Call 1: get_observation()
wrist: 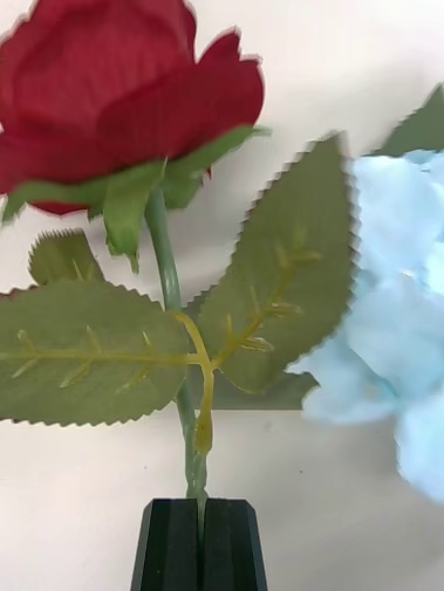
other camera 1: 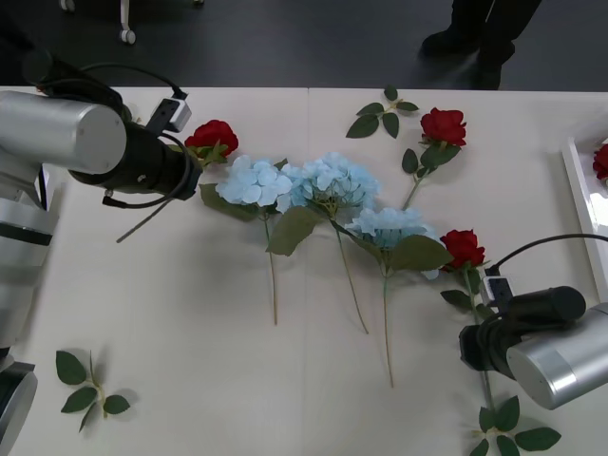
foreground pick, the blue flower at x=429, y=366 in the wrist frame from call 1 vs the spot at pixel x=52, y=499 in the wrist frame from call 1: The blue flower at x=429, y=366 in the wrist frame from call 1.
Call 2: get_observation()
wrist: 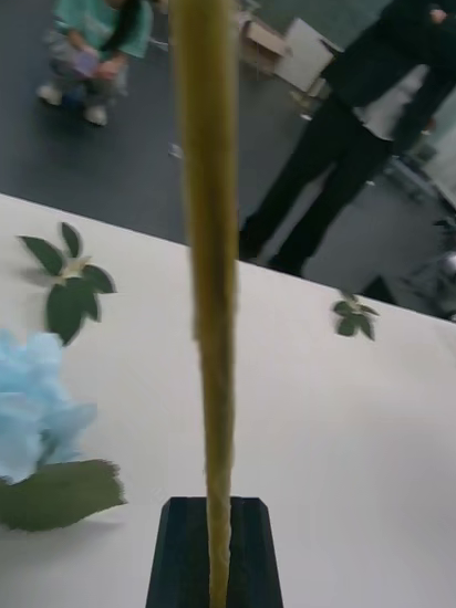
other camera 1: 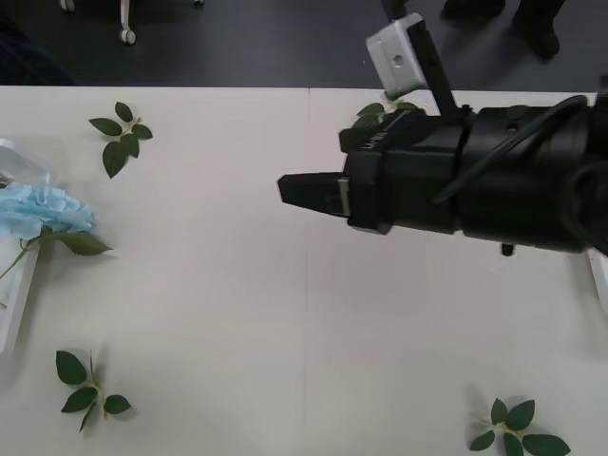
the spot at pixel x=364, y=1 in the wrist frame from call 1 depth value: 20.9 cm.
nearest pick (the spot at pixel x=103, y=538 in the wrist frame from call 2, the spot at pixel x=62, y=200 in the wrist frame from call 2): The spot at pixel x=103, y=538 in the wrist frame from call 2.
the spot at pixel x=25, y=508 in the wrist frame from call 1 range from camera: 19.6 cm.
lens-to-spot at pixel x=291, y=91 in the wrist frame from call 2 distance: 557.0 cm.
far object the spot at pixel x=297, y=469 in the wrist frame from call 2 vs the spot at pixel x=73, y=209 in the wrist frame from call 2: The spot at pixel x=73, y=209 in the wrist frame from call 2.
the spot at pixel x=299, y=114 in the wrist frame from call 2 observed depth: 506.4 cm.
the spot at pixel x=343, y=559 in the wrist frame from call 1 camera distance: 22.5 cm.
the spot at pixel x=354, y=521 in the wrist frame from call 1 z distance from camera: 22.5 cm.
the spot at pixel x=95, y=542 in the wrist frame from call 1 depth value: 20.3 cm.
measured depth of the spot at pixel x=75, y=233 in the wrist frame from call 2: 49.0 cm.
